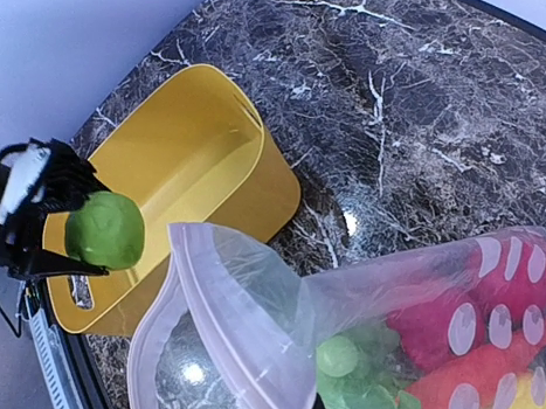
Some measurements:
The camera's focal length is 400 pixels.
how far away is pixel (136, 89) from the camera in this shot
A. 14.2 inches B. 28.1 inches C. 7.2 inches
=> B
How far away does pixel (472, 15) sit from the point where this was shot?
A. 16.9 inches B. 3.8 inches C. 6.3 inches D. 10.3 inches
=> A
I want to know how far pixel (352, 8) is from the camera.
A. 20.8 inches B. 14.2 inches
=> A
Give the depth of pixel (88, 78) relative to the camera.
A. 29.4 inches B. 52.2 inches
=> A
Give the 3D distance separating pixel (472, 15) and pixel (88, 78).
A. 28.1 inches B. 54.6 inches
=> A
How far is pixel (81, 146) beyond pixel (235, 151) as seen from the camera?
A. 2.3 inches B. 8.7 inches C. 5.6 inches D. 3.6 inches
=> B
